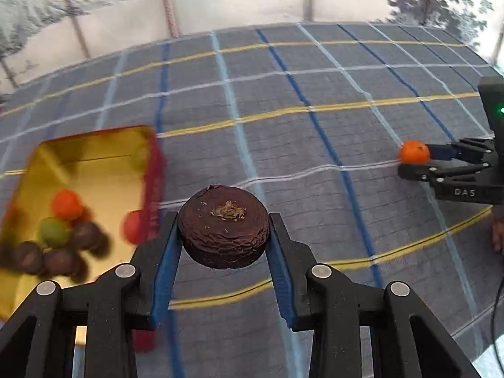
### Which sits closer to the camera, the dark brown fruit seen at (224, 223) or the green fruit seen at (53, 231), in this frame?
The dark brown fruit.

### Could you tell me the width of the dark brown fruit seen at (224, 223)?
0.036 m.

